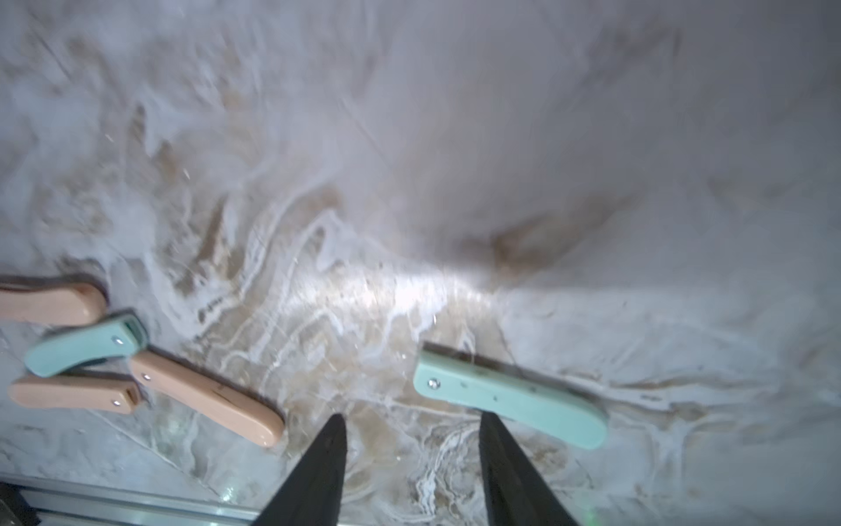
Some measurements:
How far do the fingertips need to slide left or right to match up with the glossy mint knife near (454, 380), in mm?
Right by 18 millimeters.

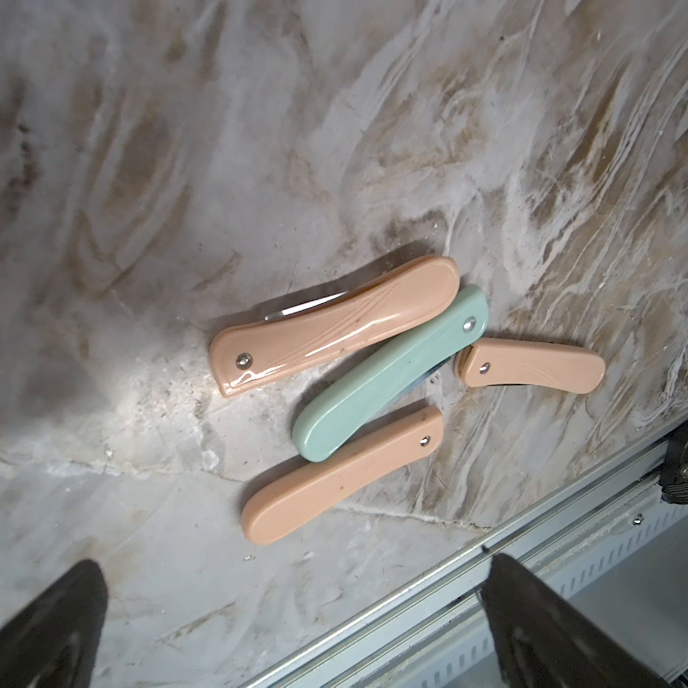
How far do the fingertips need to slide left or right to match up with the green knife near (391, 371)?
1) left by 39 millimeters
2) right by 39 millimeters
2) right by 39 millimeters

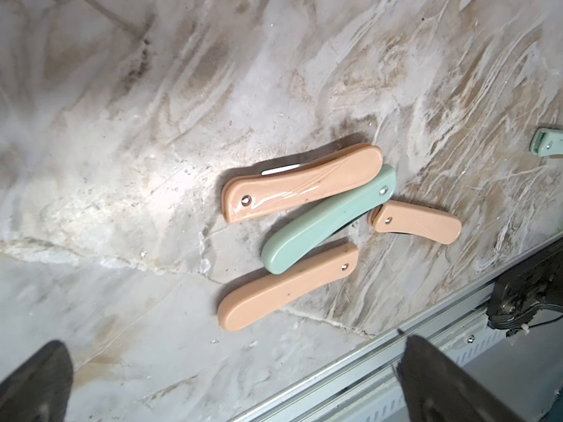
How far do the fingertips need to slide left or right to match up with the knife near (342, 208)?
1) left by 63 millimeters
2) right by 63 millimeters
2) right by 63 millimeters

